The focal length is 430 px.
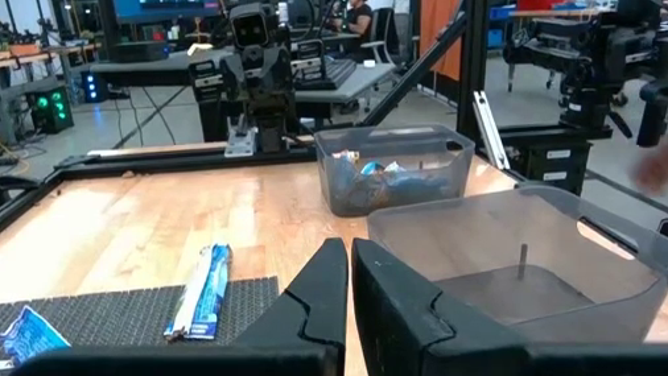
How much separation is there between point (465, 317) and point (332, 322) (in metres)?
0.021

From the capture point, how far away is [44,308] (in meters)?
0.381

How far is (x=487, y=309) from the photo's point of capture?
0.374 metres

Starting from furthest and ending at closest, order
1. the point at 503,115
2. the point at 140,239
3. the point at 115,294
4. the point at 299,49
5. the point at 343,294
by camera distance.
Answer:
the point at 503,115, the point at 299,49, the point at 140,239, the point at 115,294, the point at 343,294

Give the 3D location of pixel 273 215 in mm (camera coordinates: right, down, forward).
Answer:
(-79, 36, 553)

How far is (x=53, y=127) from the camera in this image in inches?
146.03

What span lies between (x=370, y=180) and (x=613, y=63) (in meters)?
0.468

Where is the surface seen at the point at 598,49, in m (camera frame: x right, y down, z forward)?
(0.434, -0.229, 0.723)

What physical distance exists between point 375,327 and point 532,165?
776 mm

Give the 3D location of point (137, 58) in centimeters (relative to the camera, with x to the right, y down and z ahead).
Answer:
(-55.1, -36.3, 115.1)

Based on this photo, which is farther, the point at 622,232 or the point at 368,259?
the point at 622,232

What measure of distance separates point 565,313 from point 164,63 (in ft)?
3.733

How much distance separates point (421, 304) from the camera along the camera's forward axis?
0.072m

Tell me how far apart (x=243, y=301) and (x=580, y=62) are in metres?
0.702

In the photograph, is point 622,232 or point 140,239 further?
point 140,239

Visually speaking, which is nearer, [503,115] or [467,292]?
[467,292]

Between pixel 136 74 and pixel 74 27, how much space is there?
151.69 inches

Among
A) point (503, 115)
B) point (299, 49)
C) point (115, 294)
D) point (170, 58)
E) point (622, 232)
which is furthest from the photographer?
point (503, 115)

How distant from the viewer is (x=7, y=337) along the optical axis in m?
0.315

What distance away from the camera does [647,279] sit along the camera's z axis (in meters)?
0.337

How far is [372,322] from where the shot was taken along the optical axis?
86 mm

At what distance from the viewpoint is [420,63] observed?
728 millimetres

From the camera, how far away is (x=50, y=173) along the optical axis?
26.61 inches
